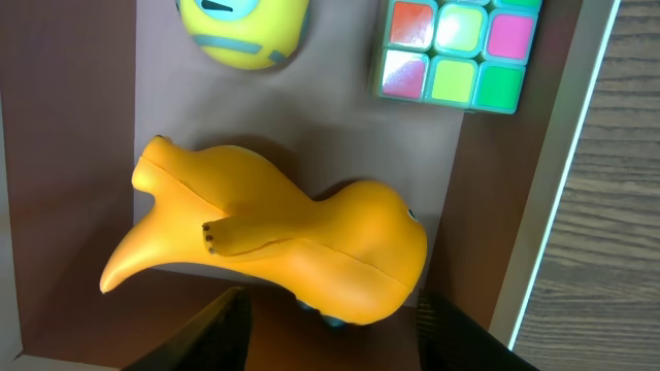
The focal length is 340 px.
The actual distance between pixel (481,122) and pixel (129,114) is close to 19.1 centimetres.
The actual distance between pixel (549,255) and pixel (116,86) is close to 26.9 centimetres.
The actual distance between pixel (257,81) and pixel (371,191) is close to 9.2 centimetres.
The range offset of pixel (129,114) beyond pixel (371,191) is 3.3 centimetres.
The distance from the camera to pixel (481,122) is 16.5 centimetres.
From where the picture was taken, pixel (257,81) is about 18.9 centimetres away.
